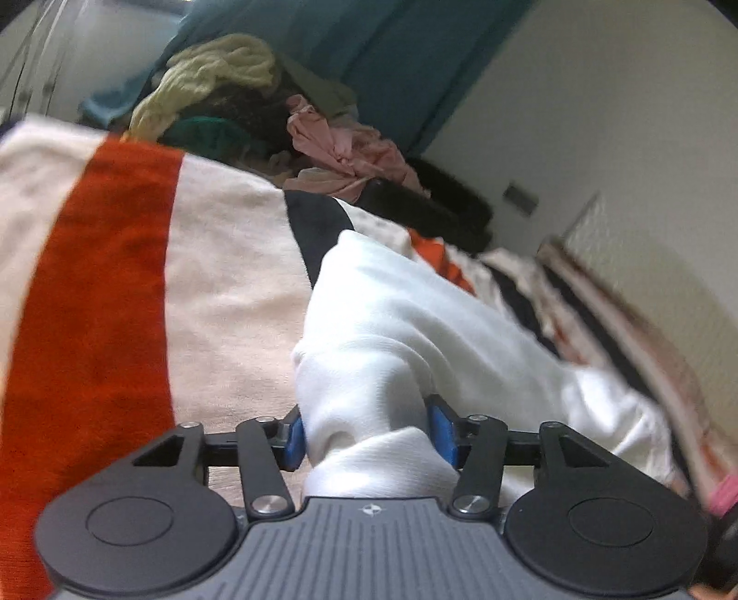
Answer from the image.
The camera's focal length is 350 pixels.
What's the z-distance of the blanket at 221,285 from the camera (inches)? about 8.5 in
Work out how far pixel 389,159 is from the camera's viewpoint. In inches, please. about 45.4 in
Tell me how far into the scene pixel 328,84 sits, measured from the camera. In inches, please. about 42.7 in
